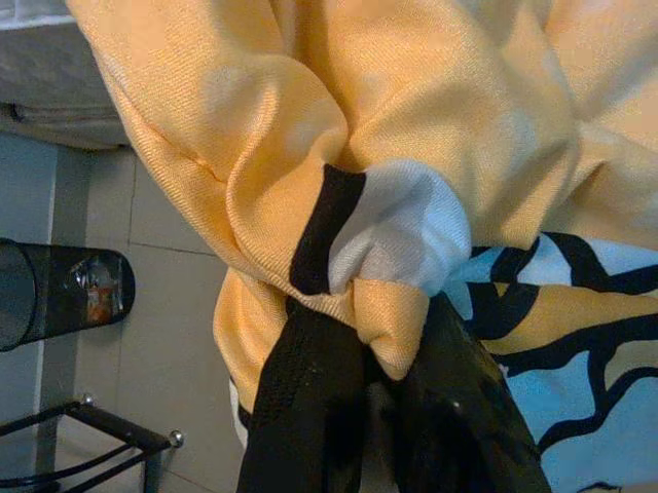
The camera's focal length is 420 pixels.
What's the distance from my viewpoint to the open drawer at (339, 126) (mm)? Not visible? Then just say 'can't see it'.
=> can't see it
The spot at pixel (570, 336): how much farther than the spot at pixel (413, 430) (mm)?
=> approximately 40 mm
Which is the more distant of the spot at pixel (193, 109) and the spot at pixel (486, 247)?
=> the spot at pixel (486, 247)
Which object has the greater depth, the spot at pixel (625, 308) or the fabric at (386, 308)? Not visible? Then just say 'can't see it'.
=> the spot at pixel (625, 308)
